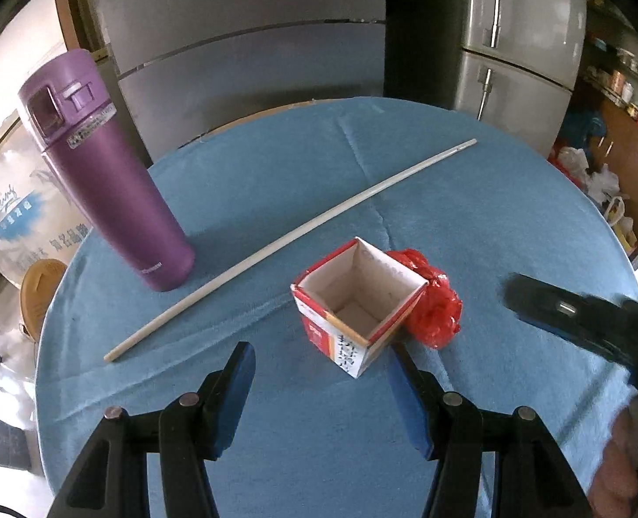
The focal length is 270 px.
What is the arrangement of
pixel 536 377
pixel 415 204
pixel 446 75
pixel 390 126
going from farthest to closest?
pixel 446 75
pixel 390 126
pixel 415 204
pixel 536 377

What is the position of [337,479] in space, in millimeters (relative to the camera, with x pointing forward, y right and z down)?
(130, 12, 142)

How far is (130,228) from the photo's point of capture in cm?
17.1

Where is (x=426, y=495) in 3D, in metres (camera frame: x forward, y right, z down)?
(0.115, 0.073, 0.155)

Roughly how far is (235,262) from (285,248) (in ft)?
0.157

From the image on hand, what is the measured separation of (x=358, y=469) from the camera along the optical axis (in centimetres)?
13.4

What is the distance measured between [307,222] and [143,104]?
0.501 meters

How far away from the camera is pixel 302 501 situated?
12.1 centimetres

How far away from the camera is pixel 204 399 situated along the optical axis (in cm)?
7.3

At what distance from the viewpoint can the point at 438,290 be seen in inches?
6.31

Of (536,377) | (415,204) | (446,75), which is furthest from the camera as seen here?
(446,75)

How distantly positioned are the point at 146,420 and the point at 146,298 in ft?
0.635

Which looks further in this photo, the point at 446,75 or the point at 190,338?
the point at 446,75

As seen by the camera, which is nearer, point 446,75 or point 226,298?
point 226,298

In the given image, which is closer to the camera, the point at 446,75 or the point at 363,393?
the point at 363,393

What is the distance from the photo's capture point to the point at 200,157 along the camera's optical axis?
361 millimetres

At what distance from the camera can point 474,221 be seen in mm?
252

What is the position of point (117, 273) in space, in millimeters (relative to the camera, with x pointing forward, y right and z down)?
(243, -229, 12)

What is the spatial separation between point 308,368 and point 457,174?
290mm

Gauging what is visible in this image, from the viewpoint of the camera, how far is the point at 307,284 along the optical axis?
0.138m

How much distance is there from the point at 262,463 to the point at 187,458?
0.417 ft

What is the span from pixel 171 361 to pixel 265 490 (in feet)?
0.408

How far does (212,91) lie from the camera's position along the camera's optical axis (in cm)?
44.9
